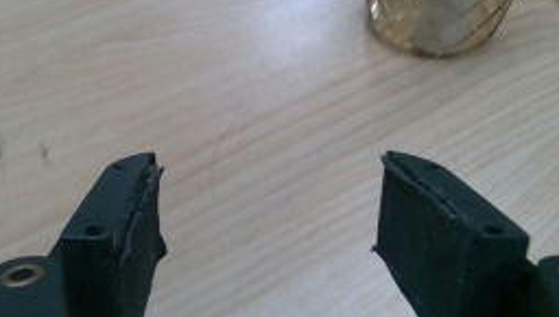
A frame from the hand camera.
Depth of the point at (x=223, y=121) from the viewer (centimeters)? Around 23.2 centimeters.
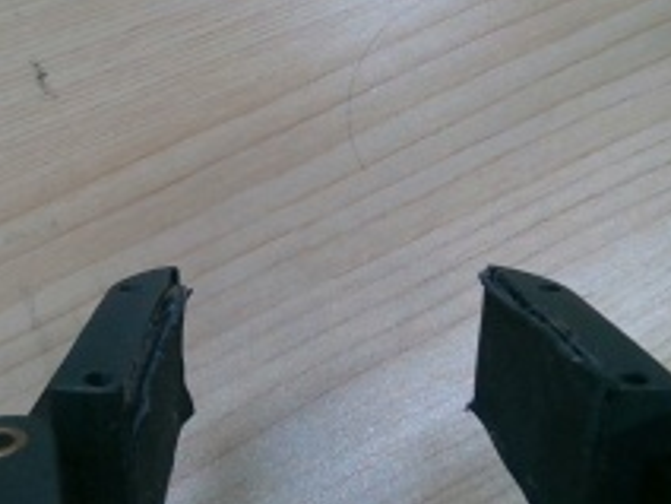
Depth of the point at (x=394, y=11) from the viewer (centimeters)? Around 19.2 centimeters.
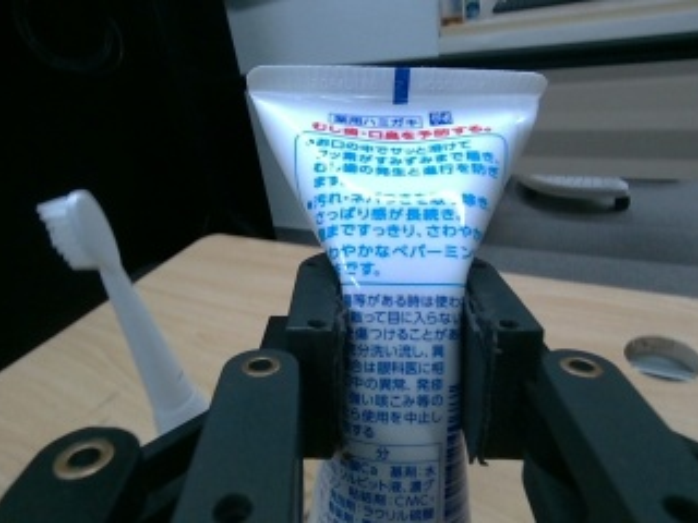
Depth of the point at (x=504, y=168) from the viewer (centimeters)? Around 9.5 centimeters.
